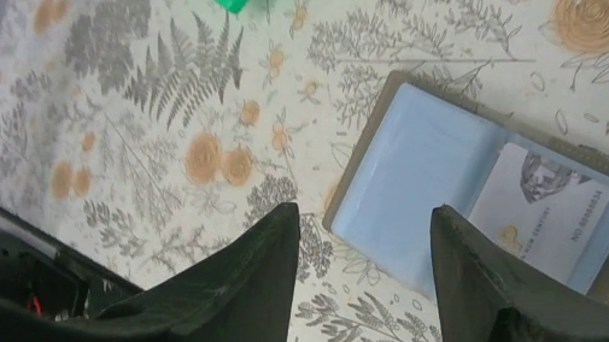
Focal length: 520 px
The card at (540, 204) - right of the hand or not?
Yes.
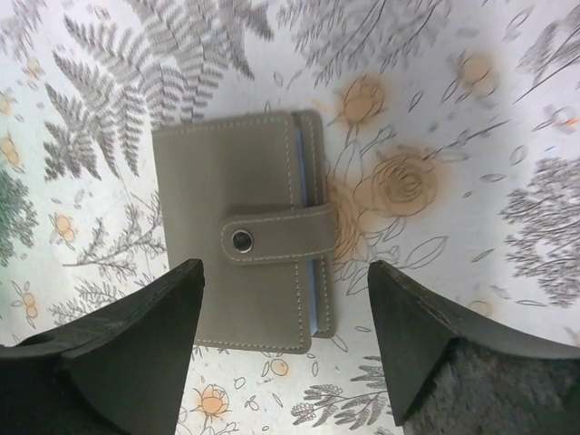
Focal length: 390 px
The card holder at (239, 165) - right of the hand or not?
No.
